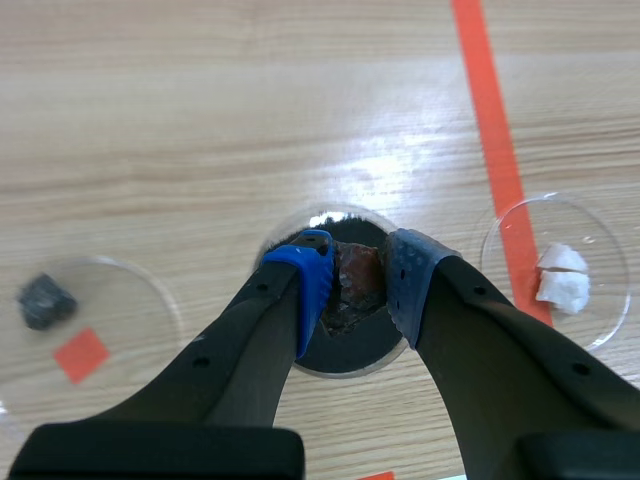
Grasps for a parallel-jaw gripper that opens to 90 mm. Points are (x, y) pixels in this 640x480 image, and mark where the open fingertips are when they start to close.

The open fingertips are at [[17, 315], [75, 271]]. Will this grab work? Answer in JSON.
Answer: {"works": true}

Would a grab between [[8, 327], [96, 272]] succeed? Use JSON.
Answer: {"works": true}

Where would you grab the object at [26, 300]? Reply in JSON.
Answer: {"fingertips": [[39, 352], [65, 258]]}

